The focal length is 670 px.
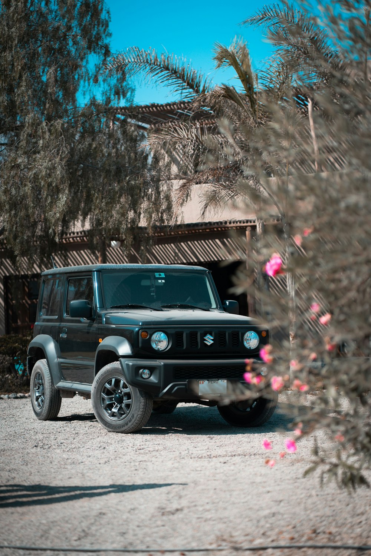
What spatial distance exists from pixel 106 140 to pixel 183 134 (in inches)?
83.5

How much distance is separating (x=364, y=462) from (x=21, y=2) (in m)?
15.2

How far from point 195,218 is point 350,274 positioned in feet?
53.4

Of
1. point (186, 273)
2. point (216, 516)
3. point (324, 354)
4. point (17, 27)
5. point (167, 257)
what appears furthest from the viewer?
point (167, 257)

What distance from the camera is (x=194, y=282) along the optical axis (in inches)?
352

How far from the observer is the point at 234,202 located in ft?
11.2

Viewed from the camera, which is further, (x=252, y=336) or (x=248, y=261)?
(x=252, y=336)

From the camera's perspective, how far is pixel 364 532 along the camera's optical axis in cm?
398

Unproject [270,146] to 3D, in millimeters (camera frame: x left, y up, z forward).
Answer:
(-495, 767, 3873)

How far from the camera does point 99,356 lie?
7996 mm

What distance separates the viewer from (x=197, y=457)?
20.9ft

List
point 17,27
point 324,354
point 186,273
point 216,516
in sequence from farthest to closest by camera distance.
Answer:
point 17,27, point 186,273, point 216,516, point 324,354

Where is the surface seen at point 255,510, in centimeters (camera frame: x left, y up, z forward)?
(-47, -155, 444)

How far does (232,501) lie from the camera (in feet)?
15.4

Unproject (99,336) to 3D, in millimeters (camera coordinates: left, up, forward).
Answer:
(1032, -695, 7969)

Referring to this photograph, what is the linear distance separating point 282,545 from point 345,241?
5.91 feet

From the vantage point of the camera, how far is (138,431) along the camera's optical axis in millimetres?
7793

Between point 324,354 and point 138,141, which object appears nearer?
point 324,354

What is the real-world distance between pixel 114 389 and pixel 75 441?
0.72 metres

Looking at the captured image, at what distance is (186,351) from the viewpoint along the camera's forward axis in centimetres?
756

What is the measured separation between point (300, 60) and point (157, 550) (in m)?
3.99

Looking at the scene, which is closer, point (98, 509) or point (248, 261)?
point (248, 261)

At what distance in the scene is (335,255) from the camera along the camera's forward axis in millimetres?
3051
